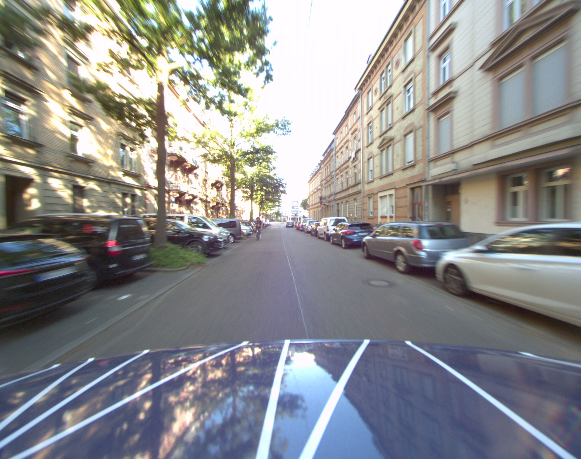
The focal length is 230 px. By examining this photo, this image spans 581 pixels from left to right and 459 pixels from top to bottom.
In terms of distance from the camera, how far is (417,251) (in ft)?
19.8

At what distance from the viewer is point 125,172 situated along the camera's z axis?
53.3 feet

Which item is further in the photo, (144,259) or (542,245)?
(144,259)

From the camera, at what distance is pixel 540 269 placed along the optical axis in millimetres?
3313

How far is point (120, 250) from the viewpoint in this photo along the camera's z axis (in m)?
5.42

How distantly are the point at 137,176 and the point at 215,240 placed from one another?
12.2 metres

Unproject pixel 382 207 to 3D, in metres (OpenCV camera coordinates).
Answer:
(7.96, -1.96, 20.37)

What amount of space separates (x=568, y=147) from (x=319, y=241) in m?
13.4

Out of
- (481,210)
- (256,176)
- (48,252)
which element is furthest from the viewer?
(256,176)

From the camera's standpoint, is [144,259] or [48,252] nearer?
[48,252]

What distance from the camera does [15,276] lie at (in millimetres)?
3048

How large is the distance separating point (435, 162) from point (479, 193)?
11.1 ft

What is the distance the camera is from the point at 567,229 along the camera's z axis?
7243 millimetres

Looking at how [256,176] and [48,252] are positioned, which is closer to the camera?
[48,252]

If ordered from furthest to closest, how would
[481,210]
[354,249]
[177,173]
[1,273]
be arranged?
[177,173]
[354,249]
[481,210]
[1,273]

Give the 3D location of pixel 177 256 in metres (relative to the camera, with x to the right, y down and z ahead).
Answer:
(-4.05, 0.97, 8.36)

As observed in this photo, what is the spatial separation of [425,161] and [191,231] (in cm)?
1369

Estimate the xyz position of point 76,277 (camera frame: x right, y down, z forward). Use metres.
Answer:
(-3.51, 0.77, 3.83)

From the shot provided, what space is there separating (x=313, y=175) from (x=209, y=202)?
32564 mm

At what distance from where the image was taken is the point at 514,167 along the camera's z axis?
809 cm

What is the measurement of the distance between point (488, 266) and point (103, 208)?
18651 mm

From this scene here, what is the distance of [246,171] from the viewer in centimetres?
3160

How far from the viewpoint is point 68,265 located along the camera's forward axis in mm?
3804
